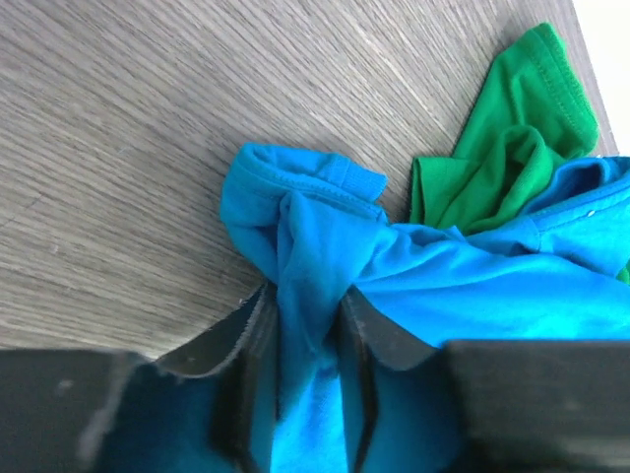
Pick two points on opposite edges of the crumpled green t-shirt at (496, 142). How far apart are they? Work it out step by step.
Real size: about 10.6 cm
Opposite edges: (409, 216), (576, 77)
Size in pixels = sqrt((576 - 409)^2 + (216 - 77)^2) = 217 px
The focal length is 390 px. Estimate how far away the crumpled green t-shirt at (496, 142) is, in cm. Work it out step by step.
Distance = focal length * real size / size in pixels = 390 * 10.6 / 217 = 19.1 cm
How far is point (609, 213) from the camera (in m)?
0.187
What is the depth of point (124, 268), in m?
0.121
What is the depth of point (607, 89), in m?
0.271
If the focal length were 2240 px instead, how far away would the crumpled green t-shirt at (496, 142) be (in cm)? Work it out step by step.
Distance = focal length * real size / size in pixels = 2240 * 10.6 / 217 = 109.4 cm
